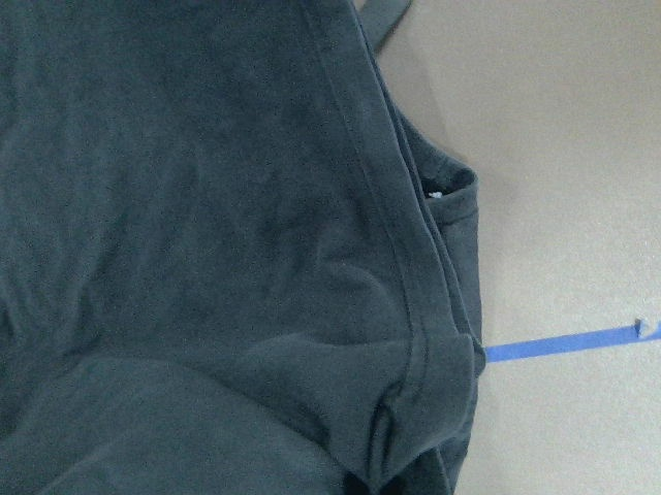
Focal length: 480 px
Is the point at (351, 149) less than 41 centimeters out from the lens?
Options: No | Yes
Yes
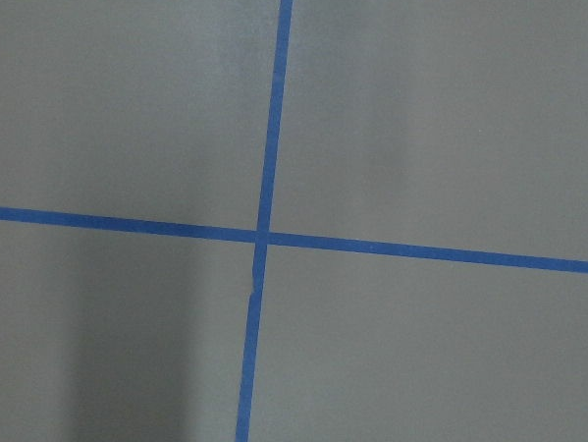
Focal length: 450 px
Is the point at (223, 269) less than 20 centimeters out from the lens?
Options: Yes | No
No
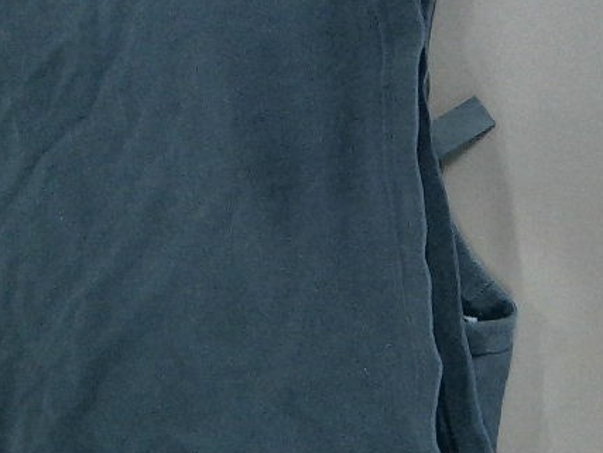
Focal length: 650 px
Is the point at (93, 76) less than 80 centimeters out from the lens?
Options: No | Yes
Yes
